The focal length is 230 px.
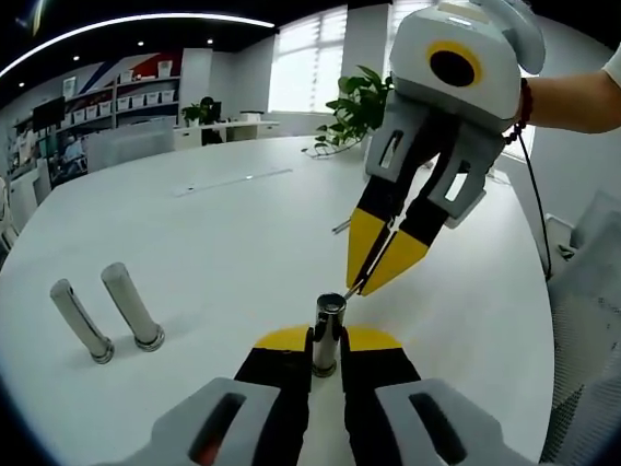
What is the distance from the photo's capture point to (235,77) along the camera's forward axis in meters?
4.35

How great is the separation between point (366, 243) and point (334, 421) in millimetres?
109

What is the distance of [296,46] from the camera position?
9.741ft

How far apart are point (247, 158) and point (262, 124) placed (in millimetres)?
2674

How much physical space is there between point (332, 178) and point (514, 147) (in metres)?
2.24

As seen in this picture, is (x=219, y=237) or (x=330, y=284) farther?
(x=219, y=237)

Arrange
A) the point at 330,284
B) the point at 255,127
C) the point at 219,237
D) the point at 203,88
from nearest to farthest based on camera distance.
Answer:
1. the point at 330,284
2. the point at 219,237
3. the point at 255,127
4. the point at 203,88

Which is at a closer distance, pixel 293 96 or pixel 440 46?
pixel 440 46

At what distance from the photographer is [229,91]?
176.10 inches

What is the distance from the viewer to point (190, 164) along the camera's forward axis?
1.965ft

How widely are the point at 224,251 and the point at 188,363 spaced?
138 mm

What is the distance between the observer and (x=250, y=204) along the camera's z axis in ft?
1.17

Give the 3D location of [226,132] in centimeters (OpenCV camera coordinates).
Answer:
(-150.0, -174.9, 364.6)

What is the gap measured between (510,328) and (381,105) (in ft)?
2.52

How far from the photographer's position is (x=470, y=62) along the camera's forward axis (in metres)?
0.06

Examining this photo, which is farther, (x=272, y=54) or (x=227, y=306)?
(x=272, y=54)

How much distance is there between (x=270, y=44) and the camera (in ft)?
10.93

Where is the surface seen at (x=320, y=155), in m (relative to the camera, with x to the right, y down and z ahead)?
(0.034, -0.258, 0.748)

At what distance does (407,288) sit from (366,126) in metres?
0.66

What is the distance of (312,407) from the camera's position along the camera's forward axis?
10.8 cm

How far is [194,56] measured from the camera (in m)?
3.50

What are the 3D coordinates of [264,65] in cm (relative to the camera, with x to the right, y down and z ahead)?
(-96.2, -326.6, 361.3)

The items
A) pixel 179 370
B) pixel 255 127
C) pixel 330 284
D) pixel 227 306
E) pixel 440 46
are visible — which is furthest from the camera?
pixel 255 127
